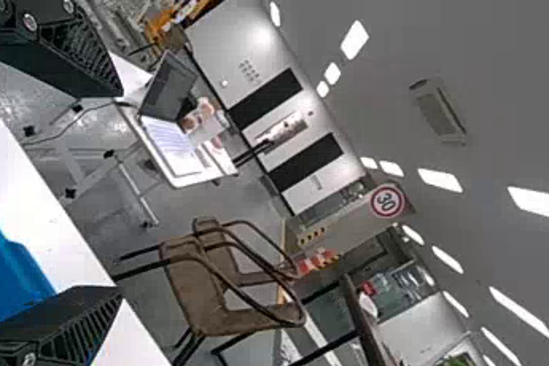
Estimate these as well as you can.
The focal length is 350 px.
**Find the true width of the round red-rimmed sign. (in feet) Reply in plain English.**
The physical width of the round red-rimmed sign comes out to 1.5 feet.

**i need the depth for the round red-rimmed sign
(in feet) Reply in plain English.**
The camera is separated from the round red-rimmed sign by 15.5 feet.

